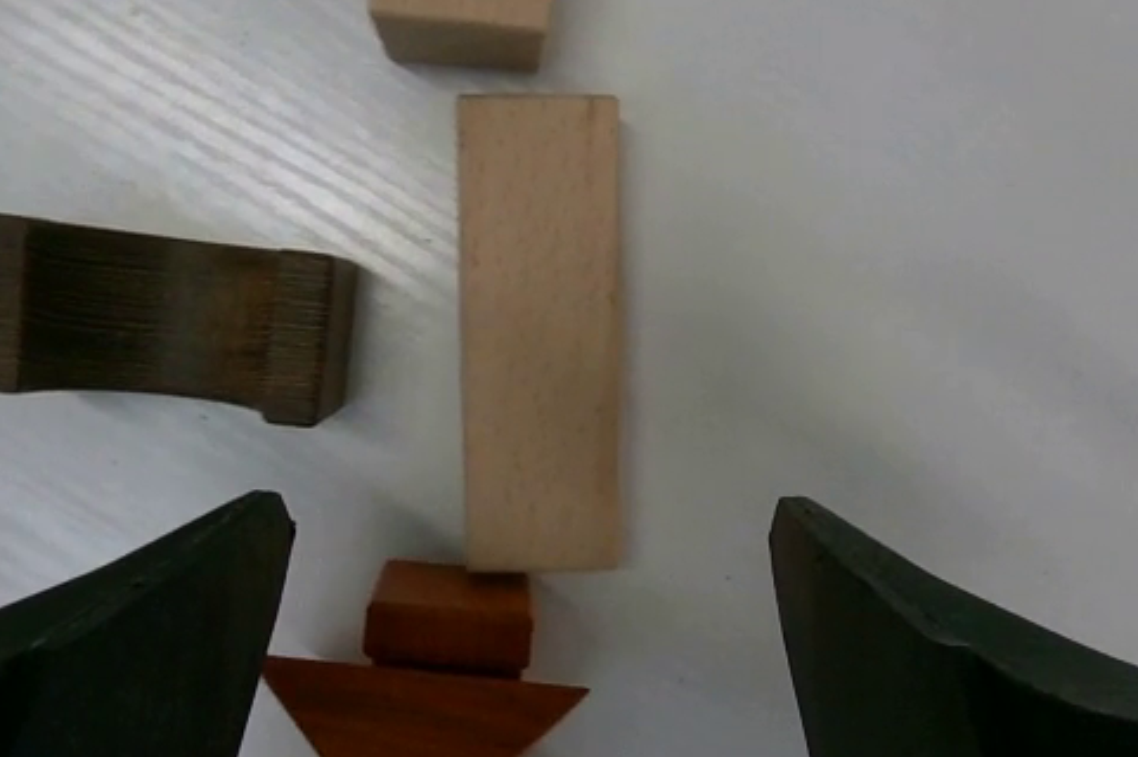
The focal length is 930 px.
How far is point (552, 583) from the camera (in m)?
0.191
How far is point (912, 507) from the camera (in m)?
0.195
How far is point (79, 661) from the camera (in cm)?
8.8
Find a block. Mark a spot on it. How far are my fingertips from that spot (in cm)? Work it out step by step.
Where the fingertips would meet: at (526, 517), depth ≈ 14.9 cm
Block: at (538, 157), depth ≈ 16.9 cm
Ahead = object depth - fingertip depth = 16.9 - 14.9 = 2.0 cm
Right of the fingertips ≈ 0.1 cm
Down from the fingertips ≈ -6.3 cm
Distance = √(ahead² + right² + down²) = √(2.0² + 0.1² + (-6.3)²) = 6.6 cm
